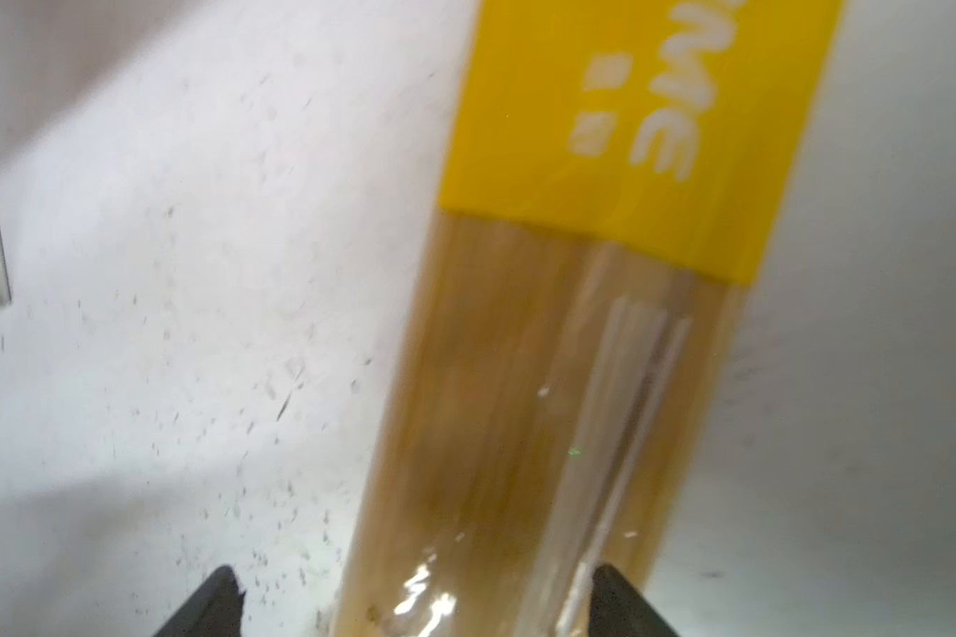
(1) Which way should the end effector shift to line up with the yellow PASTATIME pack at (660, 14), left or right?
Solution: right
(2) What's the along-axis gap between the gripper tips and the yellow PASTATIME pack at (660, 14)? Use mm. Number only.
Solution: 57
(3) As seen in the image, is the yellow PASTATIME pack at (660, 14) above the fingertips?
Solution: yes
